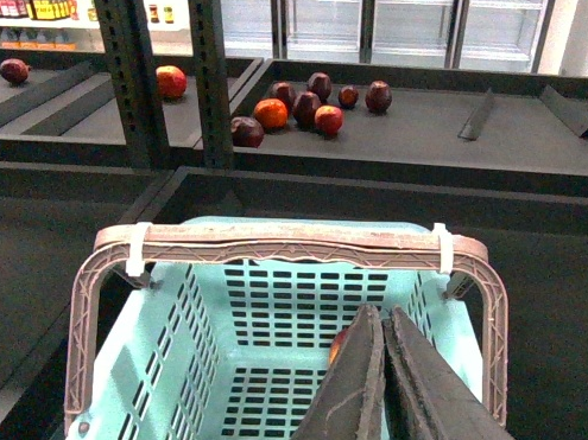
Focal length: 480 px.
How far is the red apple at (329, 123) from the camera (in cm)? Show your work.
Real size ~ 7.6 cm
Endpoints: (329, 106), (329, 135)
Size in the image = 135 - 106 = 29 px
Depth = focal length * real size / size in the image = 480 * 7.6 / 29 = 125.8 cm
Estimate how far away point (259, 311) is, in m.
0.57
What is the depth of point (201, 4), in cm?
73.6
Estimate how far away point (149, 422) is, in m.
0.39
